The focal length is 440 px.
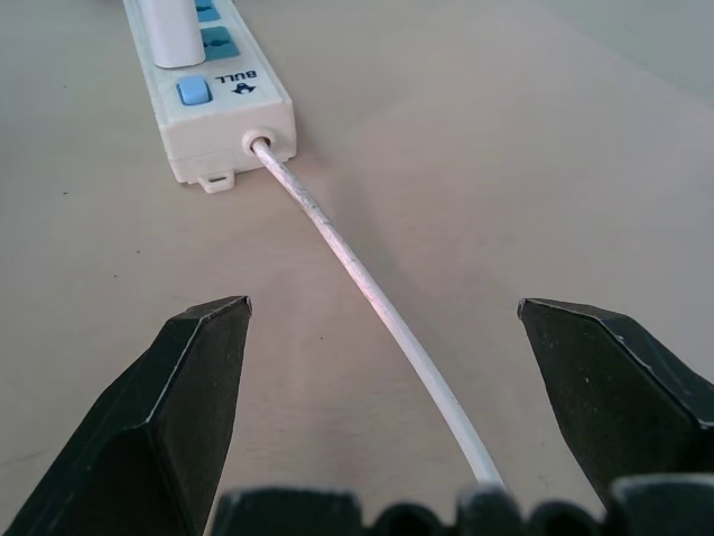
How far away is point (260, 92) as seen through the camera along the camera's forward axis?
0.646ft

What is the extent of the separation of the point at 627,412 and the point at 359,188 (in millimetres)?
171

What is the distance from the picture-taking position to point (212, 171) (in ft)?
0.662

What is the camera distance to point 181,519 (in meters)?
0.065

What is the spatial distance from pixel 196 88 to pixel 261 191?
5.4 centimetres

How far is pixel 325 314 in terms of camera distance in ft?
0.545

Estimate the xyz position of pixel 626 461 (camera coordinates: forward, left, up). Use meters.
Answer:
(0.069, -0.042, -0.030)

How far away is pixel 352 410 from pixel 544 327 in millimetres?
69

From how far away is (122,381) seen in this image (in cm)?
6.3

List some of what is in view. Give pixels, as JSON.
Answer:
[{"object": "cable", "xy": [382, 305]}]

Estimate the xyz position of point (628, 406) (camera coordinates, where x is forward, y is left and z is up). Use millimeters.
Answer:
(68, -42, -21)

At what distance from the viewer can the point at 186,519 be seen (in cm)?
6.5

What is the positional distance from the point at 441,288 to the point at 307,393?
6.9cm

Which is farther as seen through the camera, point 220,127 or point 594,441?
point 220,127

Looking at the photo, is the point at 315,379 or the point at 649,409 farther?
the point at 315,379

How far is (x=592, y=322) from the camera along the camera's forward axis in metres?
0.076

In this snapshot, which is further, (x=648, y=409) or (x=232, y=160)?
(x=232, y=160)

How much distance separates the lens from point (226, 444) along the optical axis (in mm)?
86
